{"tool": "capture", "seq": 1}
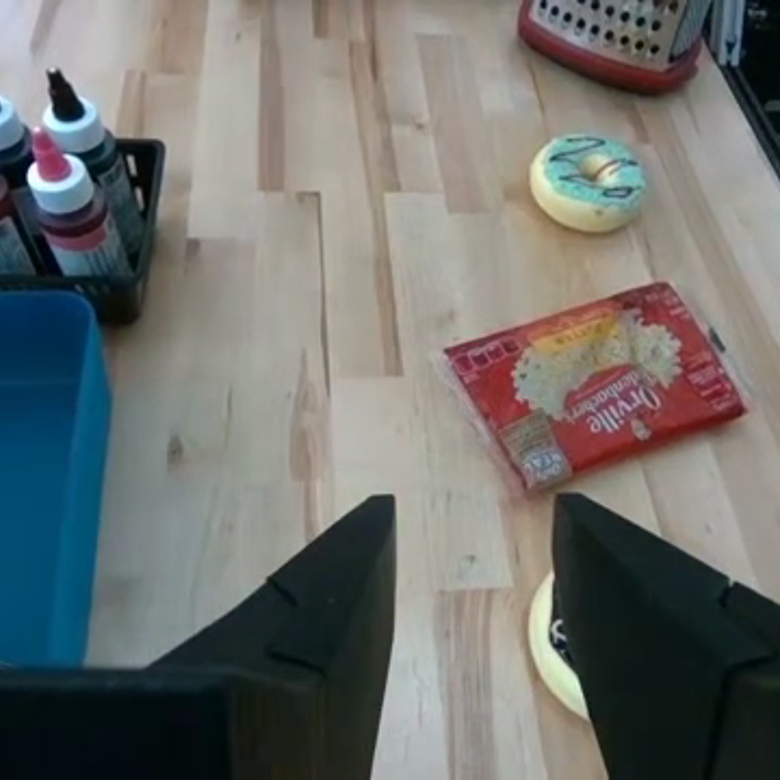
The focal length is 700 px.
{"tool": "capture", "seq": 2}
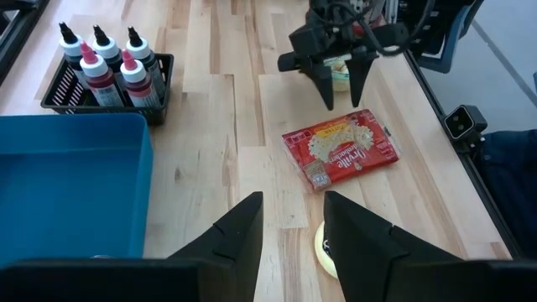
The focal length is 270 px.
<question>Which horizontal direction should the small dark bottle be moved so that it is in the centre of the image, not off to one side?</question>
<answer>right</answer>
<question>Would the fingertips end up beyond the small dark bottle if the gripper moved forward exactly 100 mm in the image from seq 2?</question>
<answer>Nope</answer>
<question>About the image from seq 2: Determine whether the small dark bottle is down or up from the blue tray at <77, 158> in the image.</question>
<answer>up</answer>
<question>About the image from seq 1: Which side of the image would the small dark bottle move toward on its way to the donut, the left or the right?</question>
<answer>right</answer>
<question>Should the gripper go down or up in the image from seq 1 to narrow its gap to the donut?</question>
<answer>up</answer>
